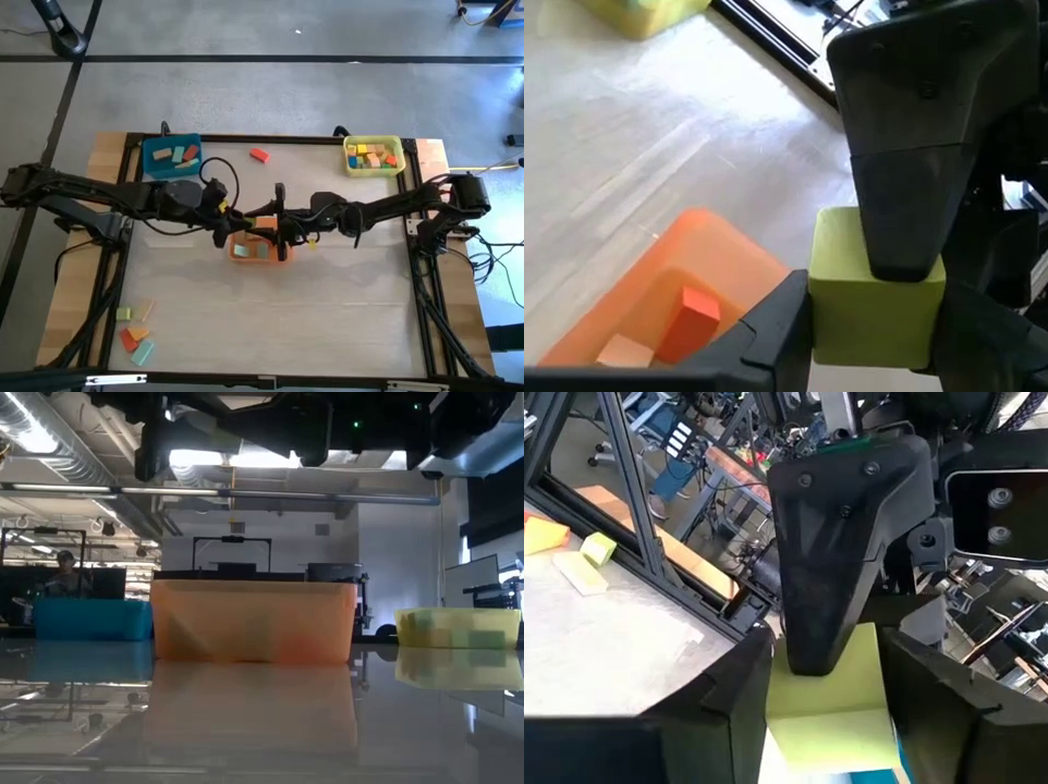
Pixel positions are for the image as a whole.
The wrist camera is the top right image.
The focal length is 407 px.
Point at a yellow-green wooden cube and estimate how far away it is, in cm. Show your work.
Location: (873, 291)
Edge pixels: (809, 284), (943, 291)
Apparent span = sqrt((943 - 809)^2 + (291 - 284)^2) = 134 px
Real span ≈ 3.0 cm
Depth = focal length * real span / apparent span = 407 * 3.0 / 134 = 9.1 cm
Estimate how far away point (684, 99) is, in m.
0.440
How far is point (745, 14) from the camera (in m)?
0.579
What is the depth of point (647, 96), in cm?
41.3
